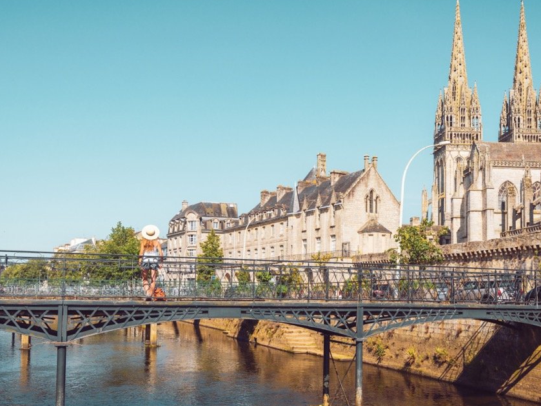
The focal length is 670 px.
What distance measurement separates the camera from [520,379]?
32205mm

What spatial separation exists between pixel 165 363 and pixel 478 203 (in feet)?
150

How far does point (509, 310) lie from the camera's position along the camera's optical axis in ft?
95.4

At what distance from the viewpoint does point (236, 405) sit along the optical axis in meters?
30.9

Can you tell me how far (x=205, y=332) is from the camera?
6849cm

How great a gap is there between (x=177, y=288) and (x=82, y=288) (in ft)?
13.2

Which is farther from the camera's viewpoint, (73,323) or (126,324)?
(73,323)

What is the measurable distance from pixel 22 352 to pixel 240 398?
22705 mm

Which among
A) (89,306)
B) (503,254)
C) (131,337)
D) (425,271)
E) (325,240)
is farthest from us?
(325,240)

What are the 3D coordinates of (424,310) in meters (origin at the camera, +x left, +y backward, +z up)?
(-6.38, -27.82, -4.46)

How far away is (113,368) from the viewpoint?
4165cm

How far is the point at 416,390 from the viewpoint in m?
34.8

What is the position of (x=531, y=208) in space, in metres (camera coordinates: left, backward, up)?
(-27.65, -71.33, -0.62)

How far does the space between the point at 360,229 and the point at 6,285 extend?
180 ft

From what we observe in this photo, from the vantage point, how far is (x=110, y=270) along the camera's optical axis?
24856 millimetres

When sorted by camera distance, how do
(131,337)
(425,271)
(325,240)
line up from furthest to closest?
(325,240), (131,337), (425,271)

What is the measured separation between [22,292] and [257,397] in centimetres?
1318

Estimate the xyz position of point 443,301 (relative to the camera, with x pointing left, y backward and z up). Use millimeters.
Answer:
(-7583, -29390, -4288)

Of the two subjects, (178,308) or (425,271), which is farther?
(425,271)

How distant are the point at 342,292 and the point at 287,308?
7922mm

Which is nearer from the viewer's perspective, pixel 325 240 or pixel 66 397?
pixel 66 397

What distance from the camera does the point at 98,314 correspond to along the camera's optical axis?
76.5 ft

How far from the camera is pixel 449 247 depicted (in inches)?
2275
